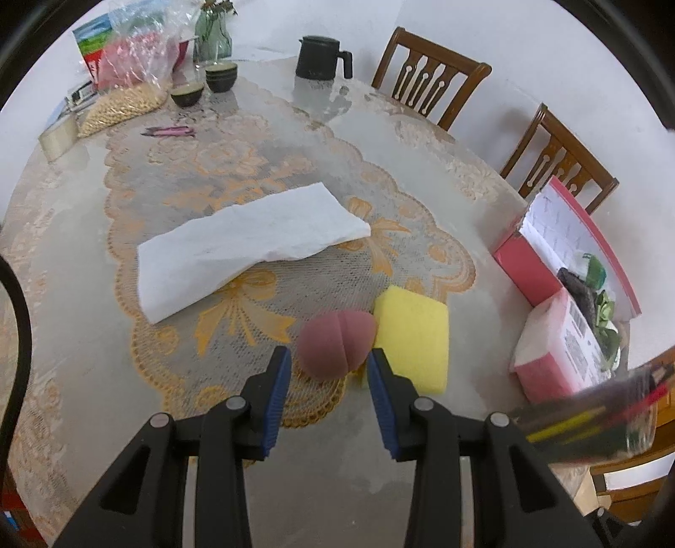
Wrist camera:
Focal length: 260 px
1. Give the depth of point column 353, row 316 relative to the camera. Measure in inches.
5.9 inches.
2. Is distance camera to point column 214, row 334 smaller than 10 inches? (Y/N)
Y.
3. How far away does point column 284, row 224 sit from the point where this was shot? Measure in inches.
8.0 inches.
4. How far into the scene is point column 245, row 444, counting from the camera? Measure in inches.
2.5 inches.
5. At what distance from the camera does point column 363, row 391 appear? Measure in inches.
6.3 inches.
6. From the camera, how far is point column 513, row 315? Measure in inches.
8.4 inches.
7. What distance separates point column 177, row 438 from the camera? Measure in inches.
2.5 inches.
